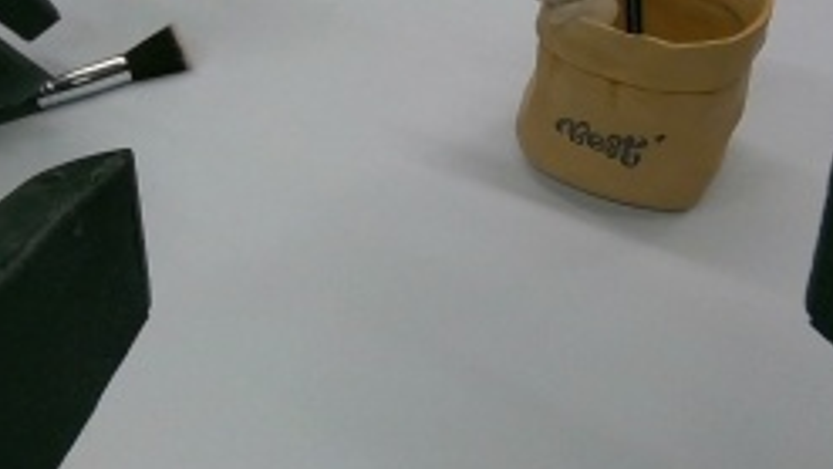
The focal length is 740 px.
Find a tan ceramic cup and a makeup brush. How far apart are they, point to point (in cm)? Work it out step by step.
Tan ceramic cup: at (632, 106), depth ≈ 24.5 cm
Makeup brush: at (156, 59), depth ≈ 37.4 cm
Offset in the image plane ≈ 20.6 cm
Depth offset = 37.4 − 24.5 = 12.9 cm
Total distance = √(offset in the image plane² + depth offset²) = √(20.6² + 12.9²) = 24.3 cm
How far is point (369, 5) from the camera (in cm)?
40.9
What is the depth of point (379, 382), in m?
0.230
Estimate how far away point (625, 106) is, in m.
0.246
